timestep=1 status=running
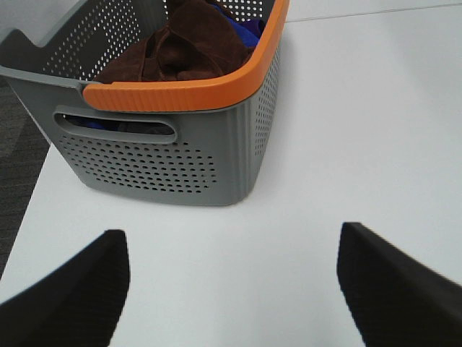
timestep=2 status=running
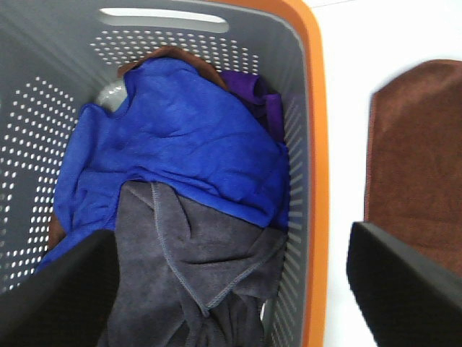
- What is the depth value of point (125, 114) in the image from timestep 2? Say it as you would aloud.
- seventeen inches
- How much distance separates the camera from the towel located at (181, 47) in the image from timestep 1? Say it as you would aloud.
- eighteen inches
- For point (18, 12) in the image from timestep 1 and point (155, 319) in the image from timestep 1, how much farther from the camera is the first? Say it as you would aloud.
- seven inches
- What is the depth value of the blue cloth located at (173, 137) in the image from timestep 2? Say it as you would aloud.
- fifteen inches
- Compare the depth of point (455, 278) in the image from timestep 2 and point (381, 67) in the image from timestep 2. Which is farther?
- point (381, 67) in the image from timestep 2
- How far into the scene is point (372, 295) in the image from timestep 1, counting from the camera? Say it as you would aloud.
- four inches
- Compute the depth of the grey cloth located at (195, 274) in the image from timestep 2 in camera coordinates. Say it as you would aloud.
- fourteen inches
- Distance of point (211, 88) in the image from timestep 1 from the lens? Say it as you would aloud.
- eleven inches
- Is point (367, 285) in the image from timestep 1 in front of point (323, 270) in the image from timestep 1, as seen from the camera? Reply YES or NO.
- YES
